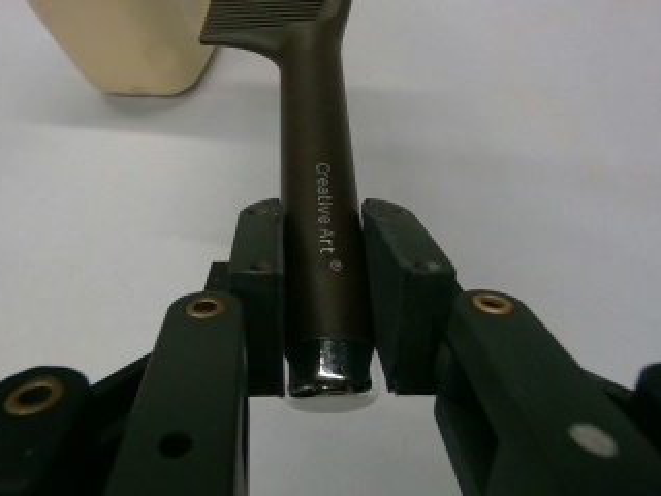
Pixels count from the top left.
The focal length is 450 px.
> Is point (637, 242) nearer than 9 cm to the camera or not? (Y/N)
N.
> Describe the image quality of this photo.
Slightly soft and grainy
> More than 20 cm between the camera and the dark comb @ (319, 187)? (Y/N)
N.
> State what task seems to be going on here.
A gripper seems to be grasping a dark comb by its handle.
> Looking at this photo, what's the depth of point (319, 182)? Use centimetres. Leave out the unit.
10
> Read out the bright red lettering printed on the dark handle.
The lettering is pale rather than bright red, and it reads "Creative Art".
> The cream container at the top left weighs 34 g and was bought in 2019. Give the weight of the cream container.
34 g
